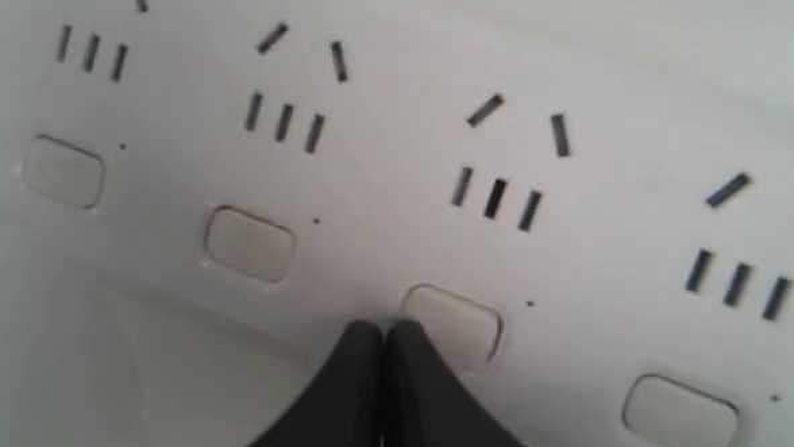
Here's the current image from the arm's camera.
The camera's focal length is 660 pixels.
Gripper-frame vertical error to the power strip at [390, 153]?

Just 1.6 inches up.

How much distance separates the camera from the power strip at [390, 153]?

Close to 4.9 inches.

